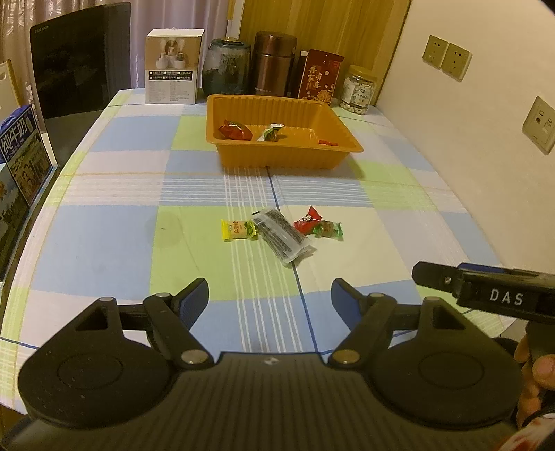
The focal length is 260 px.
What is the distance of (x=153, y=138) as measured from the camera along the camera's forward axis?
1.505 feet

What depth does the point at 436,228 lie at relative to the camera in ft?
1.40

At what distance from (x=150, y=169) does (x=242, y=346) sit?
0.32 metres

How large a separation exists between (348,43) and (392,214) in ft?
1.86

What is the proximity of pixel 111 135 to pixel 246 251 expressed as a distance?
0.39m

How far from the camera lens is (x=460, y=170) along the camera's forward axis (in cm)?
51.0

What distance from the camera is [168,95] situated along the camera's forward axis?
0.56 meters

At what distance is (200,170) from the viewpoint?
1.369ft

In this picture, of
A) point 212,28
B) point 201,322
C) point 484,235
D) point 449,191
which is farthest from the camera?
point 212,28

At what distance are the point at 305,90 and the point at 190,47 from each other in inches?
12.94

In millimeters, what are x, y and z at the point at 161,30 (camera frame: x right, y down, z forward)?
(-267, -458, 462)

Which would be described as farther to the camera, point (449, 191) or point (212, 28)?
point (212, 28)

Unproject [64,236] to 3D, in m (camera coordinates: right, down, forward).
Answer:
(-0.287, 0.023, 0.275)

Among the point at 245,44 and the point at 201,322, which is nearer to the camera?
the point at 201,322

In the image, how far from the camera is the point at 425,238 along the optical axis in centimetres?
39.9

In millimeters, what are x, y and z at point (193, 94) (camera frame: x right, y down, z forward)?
(-193, -309, 567)

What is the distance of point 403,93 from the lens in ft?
2.21

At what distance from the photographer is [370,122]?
2.300 feet

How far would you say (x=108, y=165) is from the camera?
15.17 inches

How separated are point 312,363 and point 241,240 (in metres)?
0.28

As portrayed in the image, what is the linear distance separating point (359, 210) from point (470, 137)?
37.9 centimetres

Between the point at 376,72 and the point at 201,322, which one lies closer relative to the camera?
the point at 201,322

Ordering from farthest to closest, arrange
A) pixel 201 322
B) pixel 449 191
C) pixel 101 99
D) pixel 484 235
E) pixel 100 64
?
pixel 101 99 > pixel 100 64 > pixel 449 191 > pixel 484 235 > pixel 201 322
